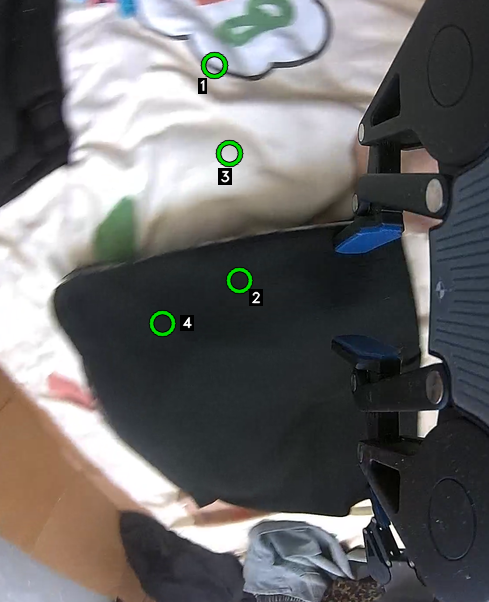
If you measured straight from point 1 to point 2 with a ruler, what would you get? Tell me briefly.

Straight line: 133 millimetres.

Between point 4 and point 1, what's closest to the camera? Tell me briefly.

Point 1, it seems.

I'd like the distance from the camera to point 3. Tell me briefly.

Depth: 180 millimetres.

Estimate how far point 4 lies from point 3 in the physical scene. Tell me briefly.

Just about 116 millimetres.

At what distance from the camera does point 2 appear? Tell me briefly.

Approximately 193 millimetres.

